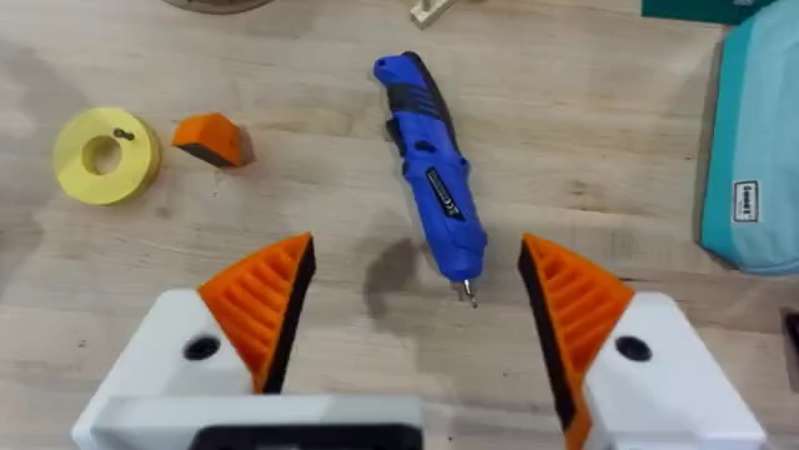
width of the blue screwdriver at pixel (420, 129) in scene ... 5.2 cm
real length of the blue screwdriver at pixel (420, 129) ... 19.8 cm
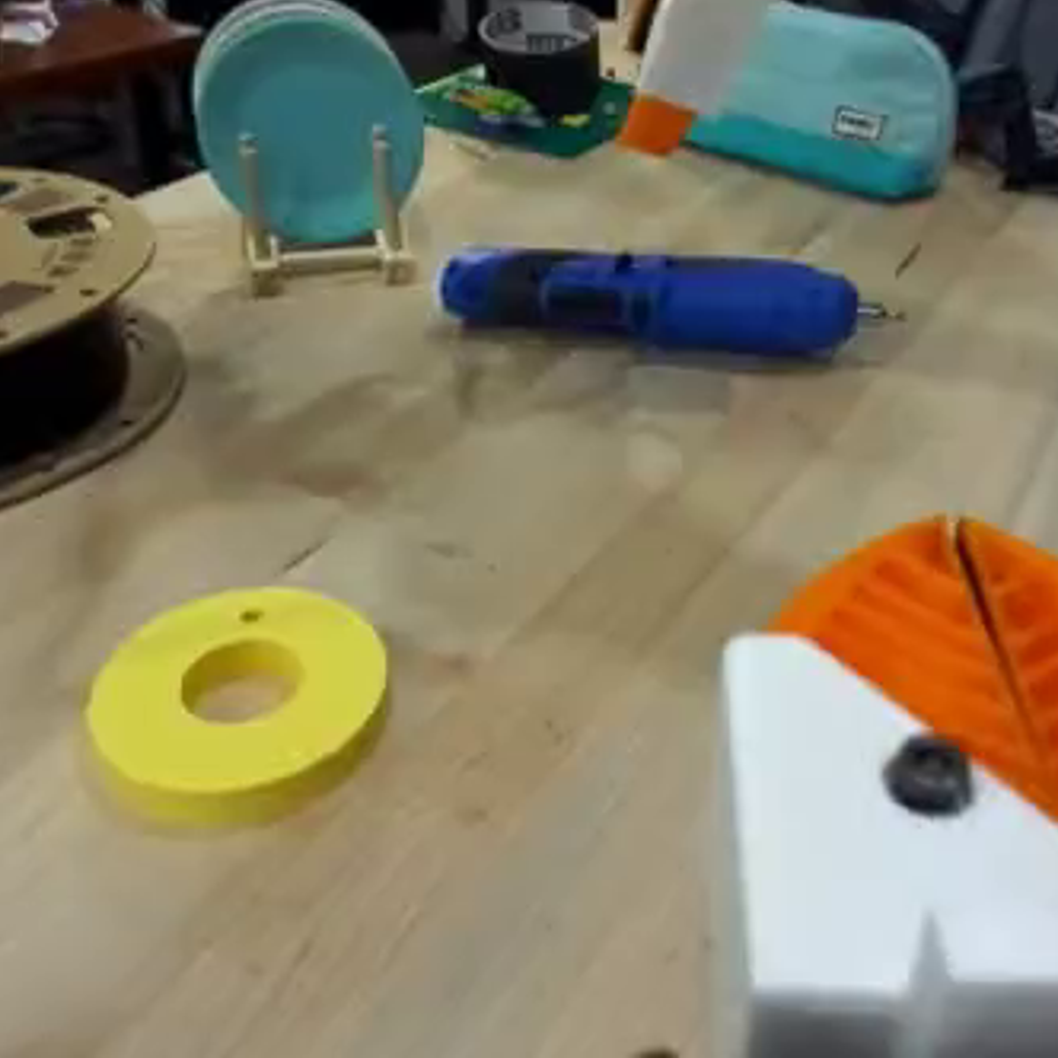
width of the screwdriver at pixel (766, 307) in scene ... 4.3 cm
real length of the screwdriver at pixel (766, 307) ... 24.3 cm
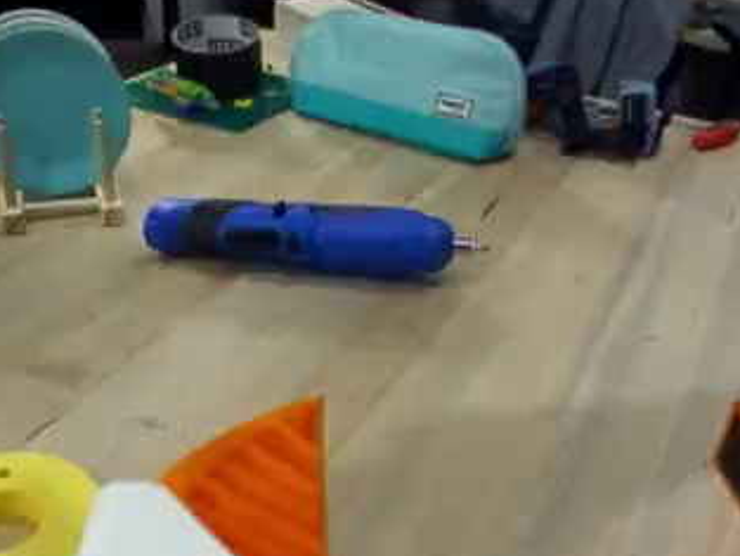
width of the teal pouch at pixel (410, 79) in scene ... 10.0 cm
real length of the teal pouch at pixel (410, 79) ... 22.4 cm
